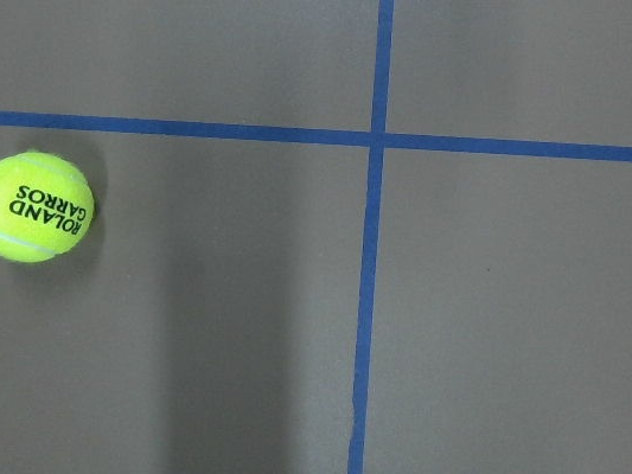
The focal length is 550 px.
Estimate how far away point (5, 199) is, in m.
0.319
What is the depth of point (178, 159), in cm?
38.3
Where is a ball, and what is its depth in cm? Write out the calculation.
Pixel: (31, 207)
Endpoints: (15, 155), (49, 258)
Span in the image = sqrt((49 - 15)^2 + (258 - 155)^2) = 108 px
Actual span ≈ 6.7 cm
Distance from the camera = focal length * actual span / span in the image = 550 * 6.7 / 108 = 34.1 cm
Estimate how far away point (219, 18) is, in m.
0.384
